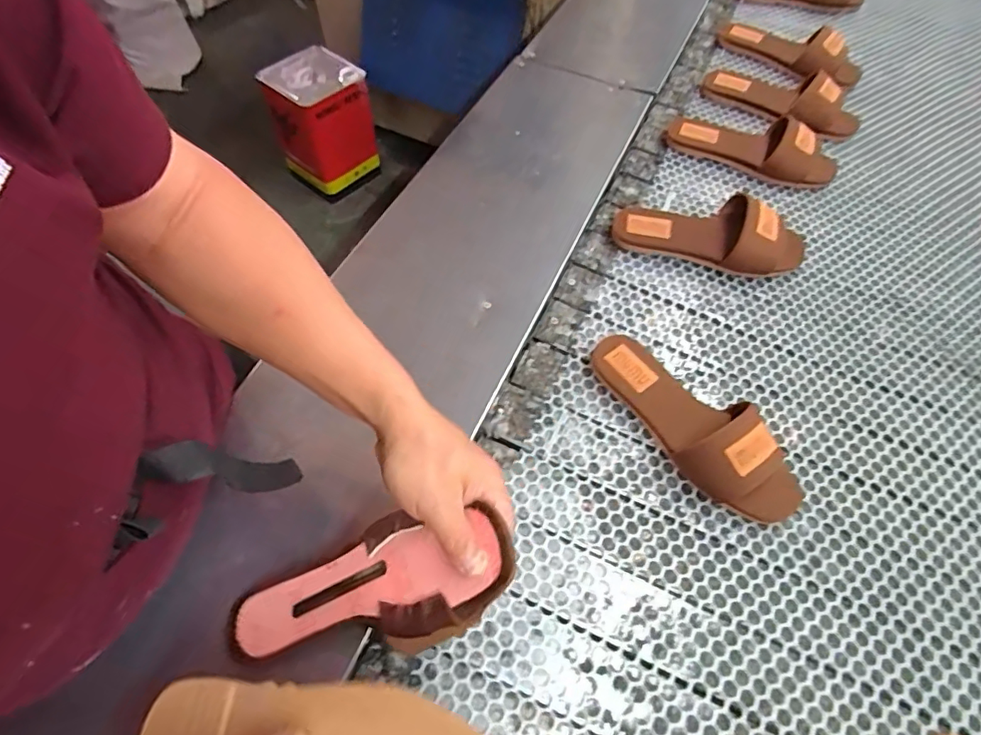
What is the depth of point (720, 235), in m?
0.65
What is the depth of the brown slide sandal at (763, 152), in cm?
78.8
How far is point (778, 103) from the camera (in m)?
0.83
